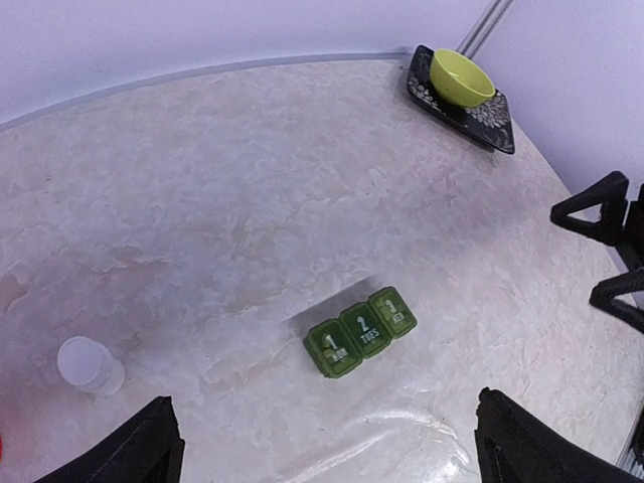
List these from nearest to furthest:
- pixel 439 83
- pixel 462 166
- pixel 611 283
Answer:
pixel 611 283 → pixel 462 166 → pixel 439 83

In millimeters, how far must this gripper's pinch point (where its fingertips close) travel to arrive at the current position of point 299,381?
169

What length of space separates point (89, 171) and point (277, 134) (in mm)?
197

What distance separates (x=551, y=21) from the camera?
494mm

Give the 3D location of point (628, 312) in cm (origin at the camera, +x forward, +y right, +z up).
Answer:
(16.2, 19.2, -4.4)

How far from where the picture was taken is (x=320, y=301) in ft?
0.955

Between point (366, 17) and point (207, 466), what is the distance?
0.590 meters

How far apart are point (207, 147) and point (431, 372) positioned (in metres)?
0.298

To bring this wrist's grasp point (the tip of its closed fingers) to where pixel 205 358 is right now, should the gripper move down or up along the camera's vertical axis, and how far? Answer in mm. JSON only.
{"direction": "down", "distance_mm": 34}

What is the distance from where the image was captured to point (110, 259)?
9.83 inches

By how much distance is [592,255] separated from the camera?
46.9 centimetres

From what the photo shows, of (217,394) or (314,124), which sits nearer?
(217,394)

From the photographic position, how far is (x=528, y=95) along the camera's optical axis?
1.992ft

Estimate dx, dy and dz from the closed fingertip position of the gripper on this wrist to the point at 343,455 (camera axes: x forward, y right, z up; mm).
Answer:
(140, 14, -110)

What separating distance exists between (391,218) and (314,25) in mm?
310

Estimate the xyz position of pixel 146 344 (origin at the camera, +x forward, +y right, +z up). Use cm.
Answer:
(23.0, -12.9, -7.5)

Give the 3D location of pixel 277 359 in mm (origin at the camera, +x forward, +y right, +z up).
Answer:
(257, -35, -89)

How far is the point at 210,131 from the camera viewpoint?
0.342 metres

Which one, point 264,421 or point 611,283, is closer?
point 611,283

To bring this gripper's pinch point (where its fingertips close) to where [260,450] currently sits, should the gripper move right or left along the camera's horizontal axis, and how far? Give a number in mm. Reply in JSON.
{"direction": "left", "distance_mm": 46}

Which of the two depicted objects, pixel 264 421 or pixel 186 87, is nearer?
pixel 264 421

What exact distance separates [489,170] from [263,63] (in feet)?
1.146

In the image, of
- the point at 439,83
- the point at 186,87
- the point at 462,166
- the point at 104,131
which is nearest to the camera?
the point at 104,131

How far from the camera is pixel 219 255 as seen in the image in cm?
28.3

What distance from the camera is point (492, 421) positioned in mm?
82

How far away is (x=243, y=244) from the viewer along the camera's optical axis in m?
0.294

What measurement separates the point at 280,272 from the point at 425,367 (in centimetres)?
15.1
